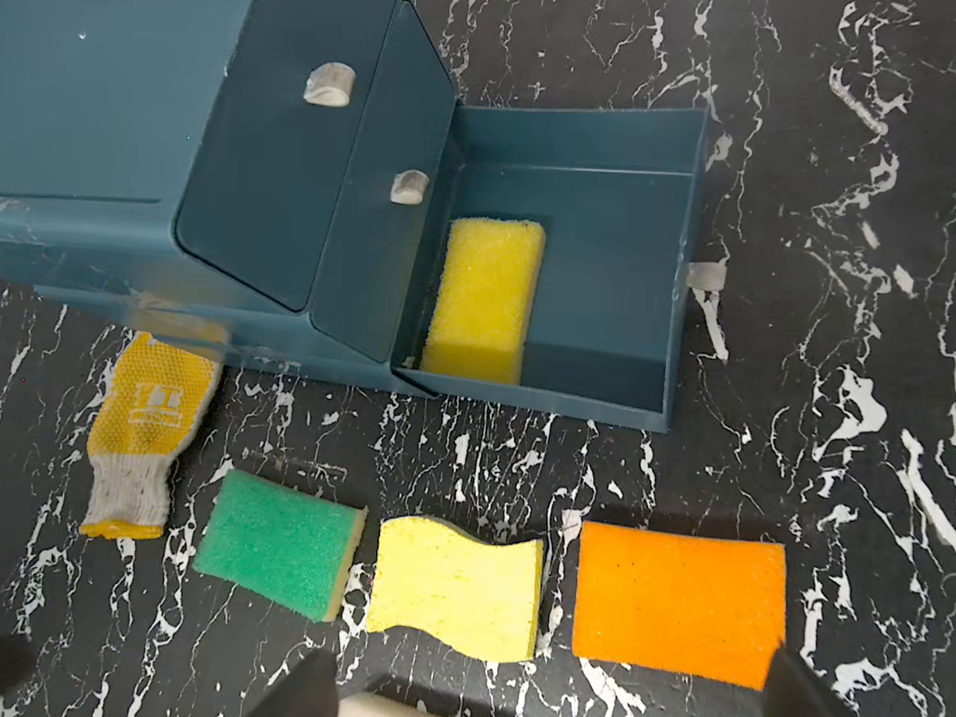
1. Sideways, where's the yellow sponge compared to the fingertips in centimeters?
The sideways correction needed to align the end effector with the yellow sponge is 5.2cm left.
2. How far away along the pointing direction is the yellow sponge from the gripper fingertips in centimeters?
Measured along the approach axis, the fingertips are short of the yellow sponge by 30.1cm.
